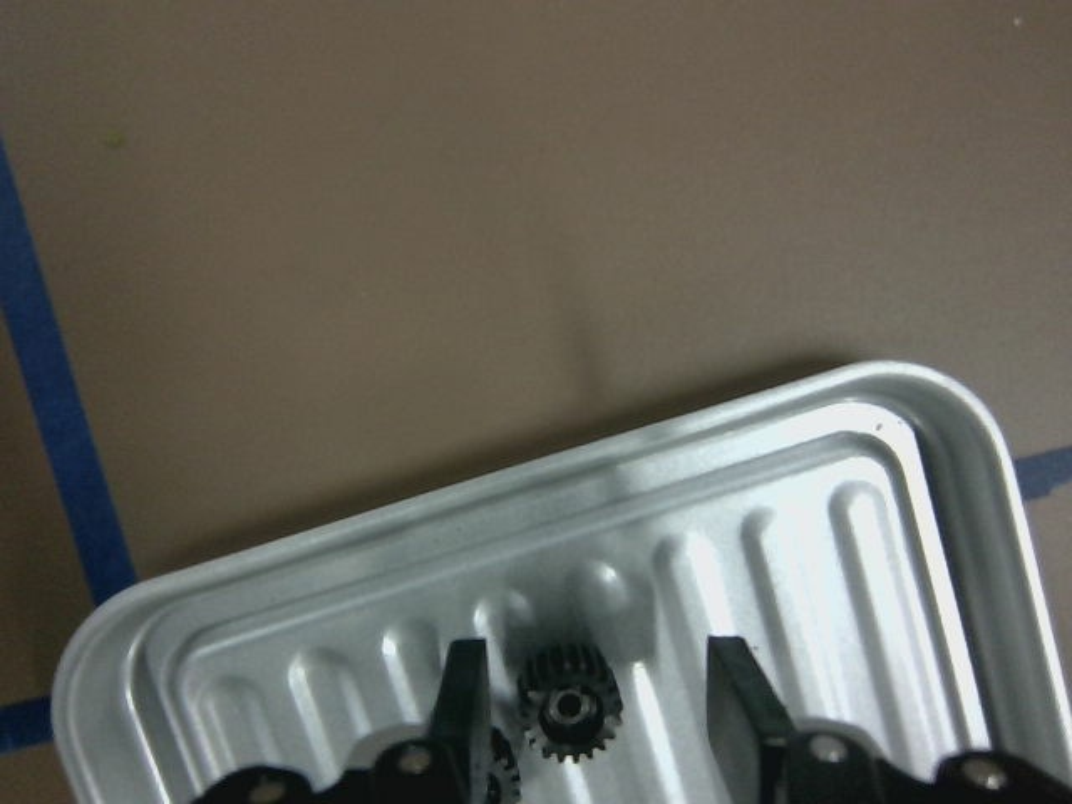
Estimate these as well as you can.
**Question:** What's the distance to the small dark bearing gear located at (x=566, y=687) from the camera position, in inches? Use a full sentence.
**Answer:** The small dark bearing gear located at (x=566, y=687) sits 6.2in from the camera.

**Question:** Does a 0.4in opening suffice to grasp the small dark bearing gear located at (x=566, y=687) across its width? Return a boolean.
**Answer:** false

